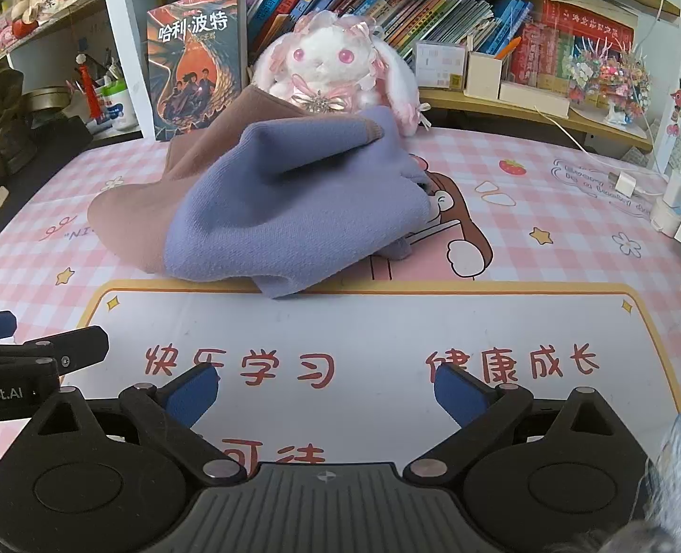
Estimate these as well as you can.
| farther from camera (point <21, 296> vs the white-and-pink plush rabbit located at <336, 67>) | white-and-pink plush rabbit located at <336, 67> |
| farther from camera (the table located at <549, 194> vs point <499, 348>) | table located at <549, 194> |
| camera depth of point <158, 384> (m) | 0.208 |
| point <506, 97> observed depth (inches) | 18.2 |
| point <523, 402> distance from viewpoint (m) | 0.073 |
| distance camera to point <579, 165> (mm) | 415 |
